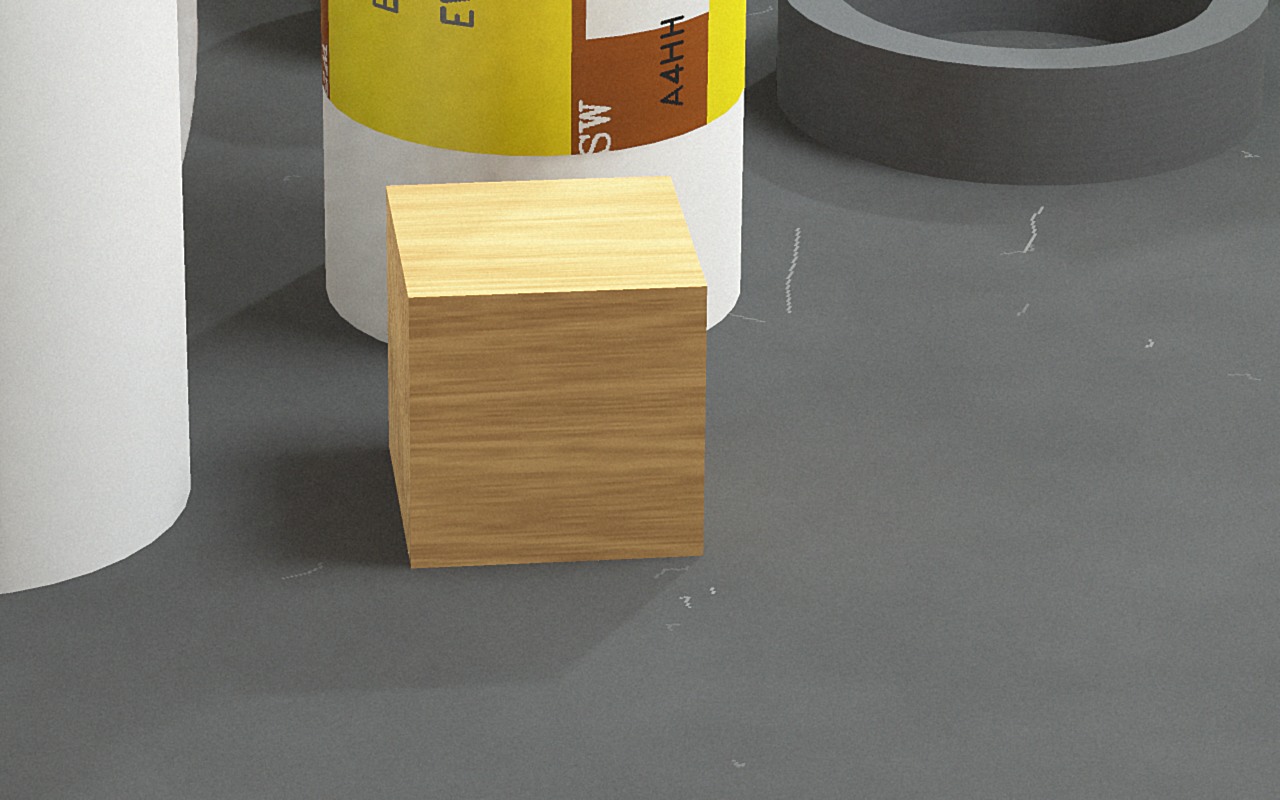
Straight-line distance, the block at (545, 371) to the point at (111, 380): 7.0 cm.
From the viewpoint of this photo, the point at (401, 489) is 86.4 cm away.
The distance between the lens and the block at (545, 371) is 83.7 cm.
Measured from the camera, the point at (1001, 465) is 88.7 cm away.
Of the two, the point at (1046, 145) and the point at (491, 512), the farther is the point at (1046, 145).
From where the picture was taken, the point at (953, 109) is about 100.0 cm away.
